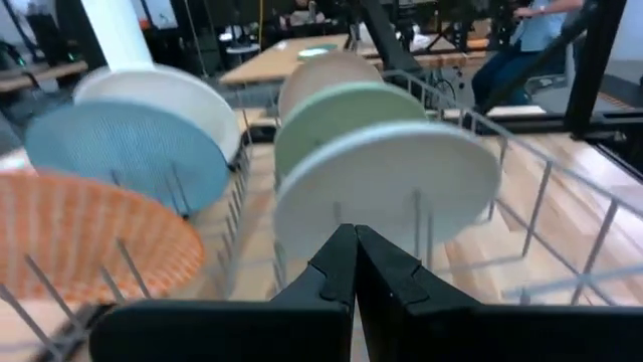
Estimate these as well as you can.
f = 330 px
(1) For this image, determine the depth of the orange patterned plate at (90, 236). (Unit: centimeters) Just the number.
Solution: 28
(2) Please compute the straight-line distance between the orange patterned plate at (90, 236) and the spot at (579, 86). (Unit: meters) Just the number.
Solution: 0.84
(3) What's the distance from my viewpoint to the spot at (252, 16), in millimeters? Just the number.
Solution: 3951
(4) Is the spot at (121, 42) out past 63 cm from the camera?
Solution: yep
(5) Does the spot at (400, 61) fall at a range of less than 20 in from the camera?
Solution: nope
